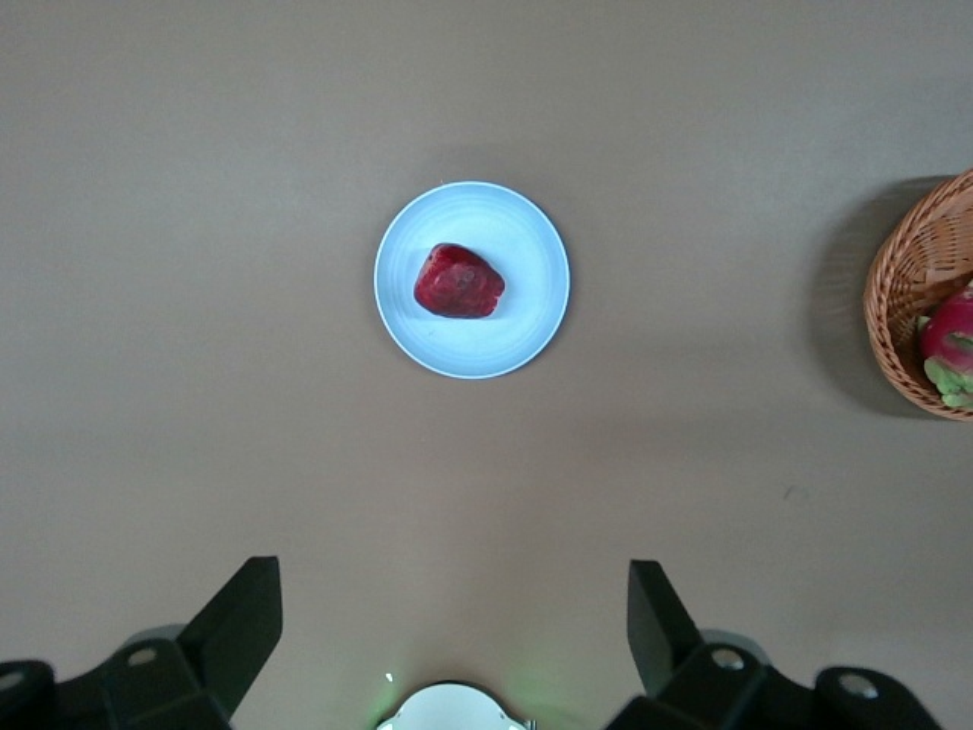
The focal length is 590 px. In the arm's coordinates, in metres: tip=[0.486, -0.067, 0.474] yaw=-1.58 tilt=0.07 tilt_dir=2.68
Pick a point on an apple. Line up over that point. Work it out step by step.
Apple: pixel (458, 282)
Going straight down, the gripper lands at: (495, 363)
Gap right in the picture ≈ -0.033 m
Gap up in the picture ≈ 0.086 m
Picture right, in the arm's axes = (cos(yaw), sin(yaw)) = (cos(-1.58), sin(-1.58)) = (-0.009, -1.000)
Picture up, in the arm's axes = (-sin(yaw), cos(yaw)) = (1.000, -0.009)
Move = gap right * picture right + gap up * picture up = -0.033 * (-0.009, -1.000) + 0.086 * (1.000, -0.009) = (0.086, 0.032) m
New position = tip + move = (0.486, -0.067) + (0.086, 0.032) = (0.572, -0.035) m
Distance to move = sqrt(0.086^2 + 0.032^2) = 0.092 m
Lined up already (within 0.02 m)? 0.092 >= 0.02, so no
